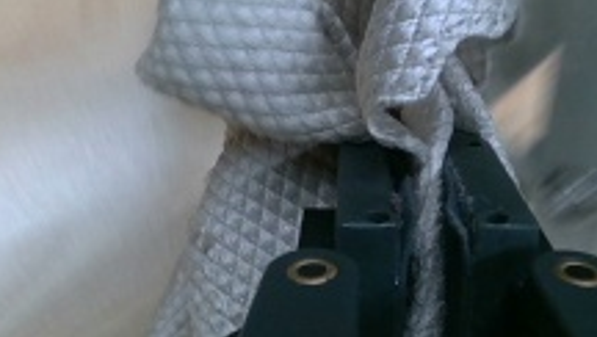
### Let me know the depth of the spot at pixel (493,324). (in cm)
about 7.5cm

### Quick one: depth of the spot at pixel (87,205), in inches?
about 6.6in

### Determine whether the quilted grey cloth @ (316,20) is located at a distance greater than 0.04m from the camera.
yes

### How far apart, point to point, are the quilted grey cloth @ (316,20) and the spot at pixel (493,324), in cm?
about 5.5cm

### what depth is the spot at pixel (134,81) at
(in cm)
about 18.2cm

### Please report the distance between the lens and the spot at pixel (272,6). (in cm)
about 9.8cm

